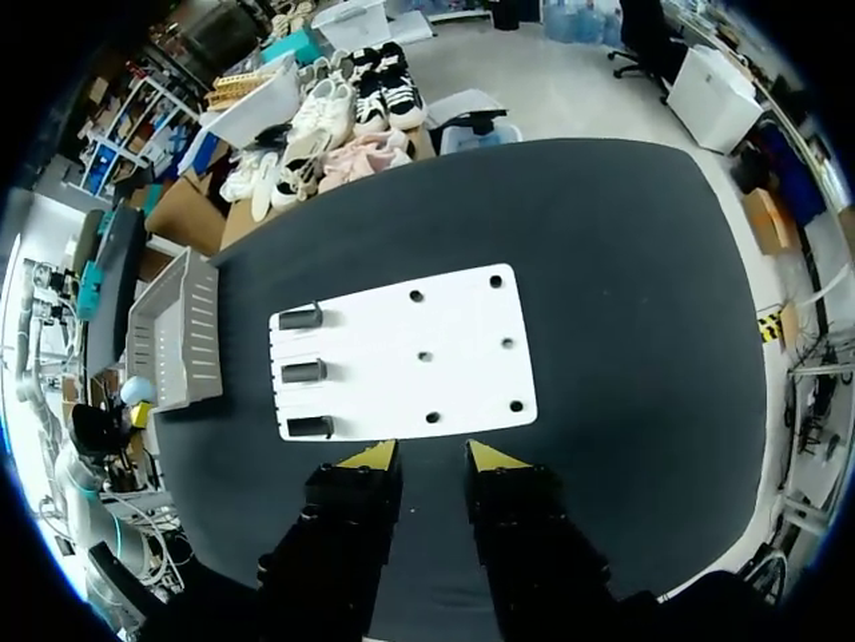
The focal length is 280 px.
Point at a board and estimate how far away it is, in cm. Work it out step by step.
Location: (441, 341)
Endpoints: (389, 286), (411, 438)
Size in the image = √((411 - 389)² + (438 - 286)²) = 154 px
True size ≈ 15.9 cm
Depth = focal length × true size / size in the image = 280 × 15.9 / 154 = 28.9 cm
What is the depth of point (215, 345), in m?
0.349
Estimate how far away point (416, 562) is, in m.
0.260
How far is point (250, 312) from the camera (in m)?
0.344
